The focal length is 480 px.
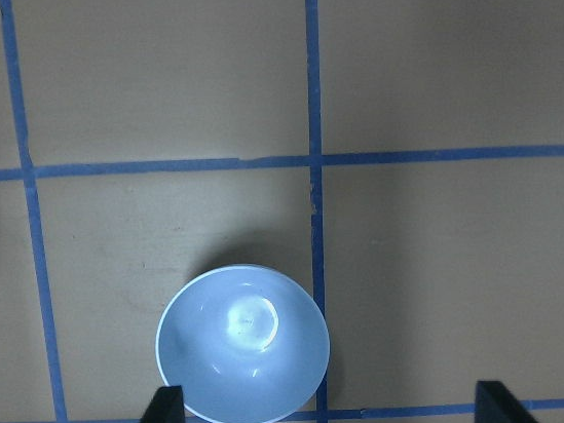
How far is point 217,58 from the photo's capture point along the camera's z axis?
1.233 feet

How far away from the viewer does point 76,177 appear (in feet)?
1.29

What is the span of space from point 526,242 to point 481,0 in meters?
0.20

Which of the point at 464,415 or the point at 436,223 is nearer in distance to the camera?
the point at 436,223

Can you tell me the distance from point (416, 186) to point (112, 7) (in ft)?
0.91

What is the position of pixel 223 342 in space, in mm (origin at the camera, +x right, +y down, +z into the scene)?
(-52, 116, 421)

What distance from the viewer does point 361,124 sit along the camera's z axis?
1.264ft

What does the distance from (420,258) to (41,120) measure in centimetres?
33.3

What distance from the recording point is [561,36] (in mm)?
372

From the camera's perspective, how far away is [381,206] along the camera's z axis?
39.8cm

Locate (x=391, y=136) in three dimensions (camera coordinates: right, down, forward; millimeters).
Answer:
(90, -62, 387)

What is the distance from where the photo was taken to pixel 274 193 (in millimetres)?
396

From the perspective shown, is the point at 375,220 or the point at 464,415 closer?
the point at 375,220

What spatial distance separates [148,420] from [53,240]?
12.78 inches

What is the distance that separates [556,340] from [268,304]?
0.859 ft

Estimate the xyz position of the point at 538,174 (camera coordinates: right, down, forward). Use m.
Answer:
(0.214, -0.031, 0.393)

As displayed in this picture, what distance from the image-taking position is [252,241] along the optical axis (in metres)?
0.41

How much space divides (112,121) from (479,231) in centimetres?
31.7

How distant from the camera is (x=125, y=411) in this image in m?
0.44

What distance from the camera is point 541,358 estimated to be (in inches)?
16.74
